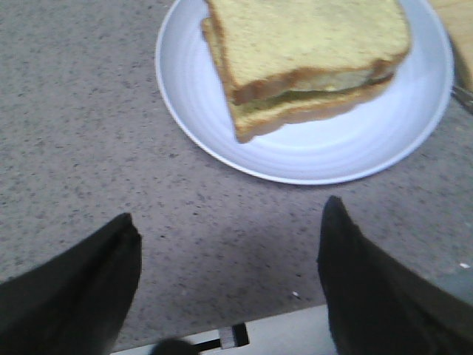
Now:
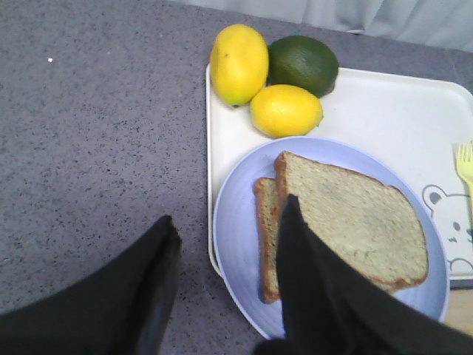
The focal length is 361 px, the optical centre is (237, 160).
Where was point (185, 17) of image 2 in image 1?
out of view
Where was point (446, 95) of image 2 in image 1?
out of view
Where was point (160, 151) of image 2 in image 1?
out of view
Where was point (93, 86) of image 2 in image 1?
out of view
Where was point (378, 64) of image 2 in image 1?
out of view
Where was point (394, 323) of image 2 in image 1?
on the gripper
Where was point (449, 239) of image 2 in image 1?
out of view
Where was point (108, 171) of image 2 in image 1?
out of view
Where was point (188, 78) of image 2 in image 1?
out of view
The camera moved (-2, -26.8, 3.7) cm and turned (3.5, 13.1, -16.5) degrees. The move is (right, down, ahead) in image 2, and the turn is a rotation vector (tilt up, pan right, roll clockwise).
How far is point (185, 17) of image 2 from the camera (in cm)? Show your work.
Match in image 1: out of view, so can't triangulate
Estimated depth ≈ 45.5 cm
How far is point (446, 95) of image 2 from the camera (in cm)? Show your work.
Match in image 1: out of view, so can't triangulate
Estimated depth ≈ 51.6 cm
